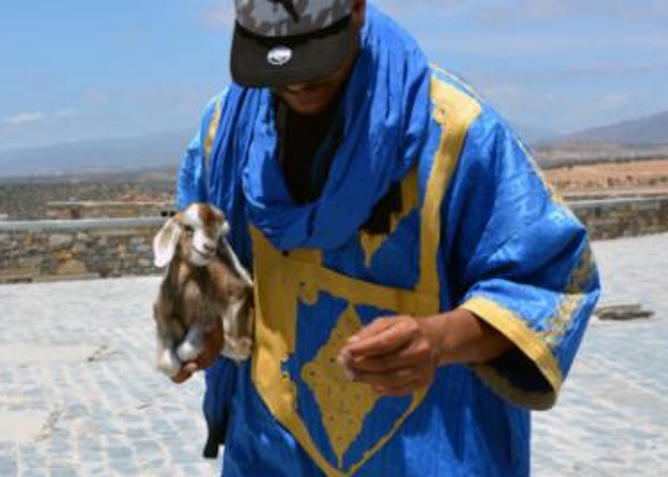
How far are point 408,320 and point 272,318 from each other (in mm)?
505

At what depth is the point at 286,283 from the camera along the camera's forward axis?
2.00 metres

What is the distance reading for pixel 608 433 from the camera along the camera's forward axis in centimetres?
713

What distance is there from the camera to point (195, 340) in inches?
79.3

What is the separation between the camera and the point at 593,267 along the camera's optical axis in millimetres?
1847

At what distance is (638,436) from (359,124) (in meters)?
5.69

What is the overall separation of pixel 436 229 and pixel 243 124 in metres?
0.45

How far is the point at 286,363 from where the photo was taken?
2004 mm

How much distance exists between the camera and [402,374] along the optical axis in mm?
1571

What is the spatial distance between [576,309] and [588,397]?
6.65 metres

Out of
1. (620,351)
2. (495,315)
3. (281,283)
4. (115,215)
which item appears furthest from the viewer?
(115,215)

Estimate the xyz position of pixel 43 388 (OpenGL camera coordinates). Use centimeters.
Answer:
(-215, -111, -865)

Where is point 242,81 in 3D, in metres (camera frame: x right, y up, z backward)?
(-0.14, 0.23, -1.74)

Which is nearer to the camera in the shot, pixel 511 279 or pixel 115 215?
pixel 511 279

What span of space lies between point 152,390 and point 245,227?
6732mm

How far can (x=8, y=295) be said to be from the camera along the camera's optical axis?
15.0 m

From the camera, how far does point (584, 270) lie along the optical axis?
1.82 metres

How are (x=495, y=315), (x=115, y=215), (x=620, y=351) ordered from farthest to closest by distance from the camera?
1. (x=115, y=215)
2. (x=620, y=351)
3. (x=495, y=315)

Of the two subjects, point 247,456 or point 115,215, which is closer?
point 247,456

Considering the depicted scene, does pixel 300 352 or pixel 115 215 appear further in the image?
pixel 115 215

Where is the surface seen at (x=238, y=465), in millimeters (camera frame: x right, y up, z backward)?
(-174, -413, -2111)

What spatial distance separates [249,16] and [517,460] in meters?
0.83

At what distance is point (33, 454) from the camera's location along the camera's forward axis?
6708 millimetres
